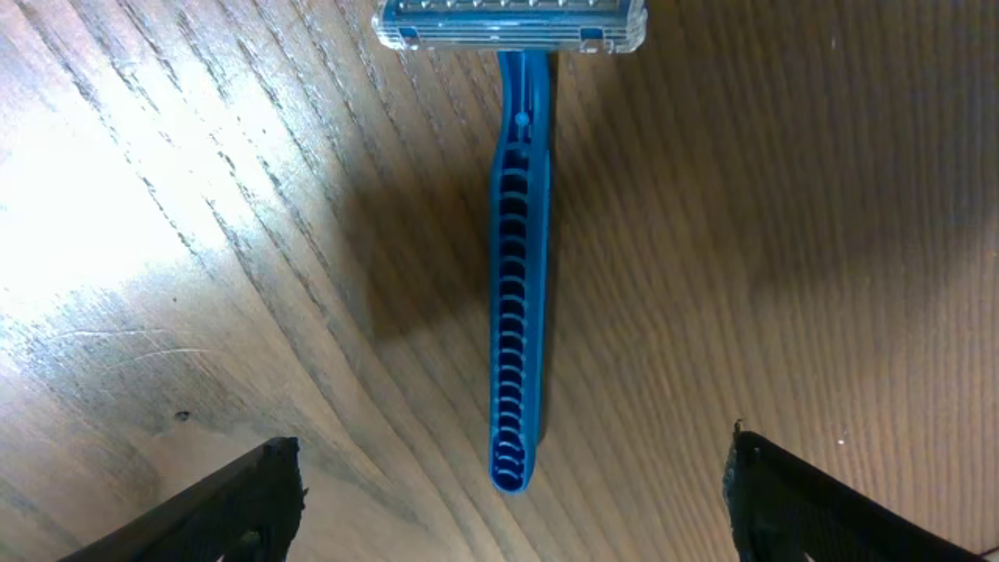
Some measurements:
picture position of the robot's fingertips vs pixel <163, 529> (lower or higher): higher
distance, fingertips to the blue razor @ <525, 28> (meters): 0.075
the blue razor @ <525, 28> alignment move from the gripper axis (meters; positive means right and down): 0.004, -0.073
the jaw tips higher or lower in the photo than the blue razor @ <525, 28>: lower
